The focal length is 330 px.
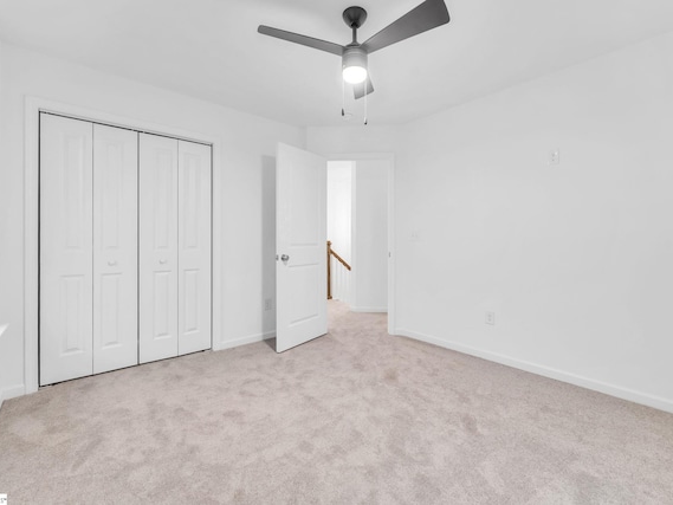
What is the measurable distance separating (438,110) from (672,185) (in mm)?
1933

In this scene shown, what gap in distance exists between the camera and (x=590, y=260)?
2.31 meters

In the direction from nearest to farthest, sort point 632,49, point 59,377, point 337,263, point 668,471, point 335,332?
point 668,471, point 632,49, point 59,377, point 335,332, point 337,263

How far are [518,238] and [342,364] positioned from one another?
183 centimetres

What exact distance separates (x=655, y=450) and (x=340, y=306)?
4036 millimetres

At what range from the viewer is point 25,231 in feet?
7.64

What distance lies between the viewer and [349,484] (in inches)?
56.4

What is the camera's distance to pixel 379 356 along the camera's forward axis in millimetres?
3016

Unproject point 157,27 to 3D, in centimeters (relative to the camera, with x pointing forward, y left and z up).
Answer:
(207, 108, 136)

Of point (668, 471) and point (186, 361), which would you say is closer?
point (668, 471)

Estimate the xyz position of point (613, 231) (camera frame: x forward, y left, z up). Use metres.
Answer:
(2.21, -1.91, 0.15)

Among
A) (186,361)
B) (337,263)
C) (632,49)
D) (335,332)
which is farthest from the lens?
(337,263)

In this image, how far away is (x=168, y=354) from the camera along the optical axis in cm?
299

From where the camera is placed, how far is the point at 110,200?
8.77 feet

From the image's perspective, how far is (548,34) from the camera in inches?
79.5

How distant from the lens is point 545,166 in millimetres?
2535

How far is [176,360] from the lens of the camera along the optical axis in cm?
296

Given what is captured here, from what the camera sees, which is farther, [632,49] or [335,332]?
[335,332]

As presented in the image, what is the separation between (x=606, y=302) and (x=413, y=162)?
2113mm

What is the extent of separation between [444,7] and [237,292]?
2.84 m

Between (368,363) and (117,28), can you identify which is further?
(368,363)

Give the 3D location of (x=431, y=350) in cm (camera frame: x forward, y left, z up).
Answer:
(315, -91, -95)

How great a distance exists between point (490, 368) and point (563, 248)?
112cm
